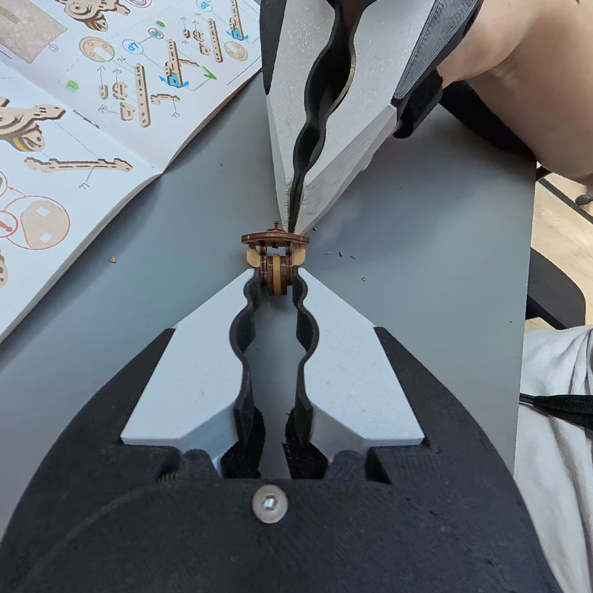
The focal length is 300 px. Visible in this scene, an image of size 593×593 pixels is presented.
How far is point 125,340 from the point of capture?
123mm

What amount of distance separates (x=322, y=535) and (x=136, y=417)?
0.05 meters

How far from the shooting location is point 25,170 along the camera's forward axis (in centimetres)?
11.2

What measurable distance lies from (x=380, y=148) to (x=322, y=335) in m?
0.18

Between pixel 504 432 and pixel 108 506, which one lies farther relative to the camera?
pixel 504 432

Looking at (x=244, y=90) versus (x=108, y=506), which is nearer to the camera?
(x=108, y=506)

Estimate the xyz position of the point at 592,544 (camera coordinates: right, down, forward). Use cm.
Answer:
(21.9, 18.5, 23.5)

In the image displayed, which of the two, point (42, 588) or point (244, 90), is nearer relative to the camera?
point (42, 588)

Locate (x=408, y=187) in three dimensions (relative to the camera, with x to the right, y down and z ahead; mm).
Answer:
(81, -80, 223)

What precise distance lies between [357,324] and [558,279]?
0.55 metres

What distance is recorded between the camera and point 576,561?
0.793ft

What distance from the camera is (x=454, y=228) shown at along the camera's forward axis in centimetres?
23.2

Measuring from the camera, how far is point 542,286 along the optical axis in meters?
0.46

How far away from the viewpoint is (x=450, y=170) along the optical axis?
24.9cm

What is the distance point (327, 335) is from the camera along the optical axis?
0.09 meters

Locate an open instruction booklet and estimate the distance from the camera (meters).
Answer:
(40,134), 0.119 meters

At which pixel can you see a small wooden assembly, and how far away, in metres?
(274, 268), 0.135 metres

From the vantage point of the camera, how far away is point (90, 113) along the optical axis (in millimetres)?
138

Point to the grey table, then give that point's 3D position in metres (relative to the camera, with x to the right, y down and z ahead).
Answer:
(117, 345), at (-0.076, 0.021, 0.121)

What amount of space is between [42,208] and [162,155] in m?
0.06
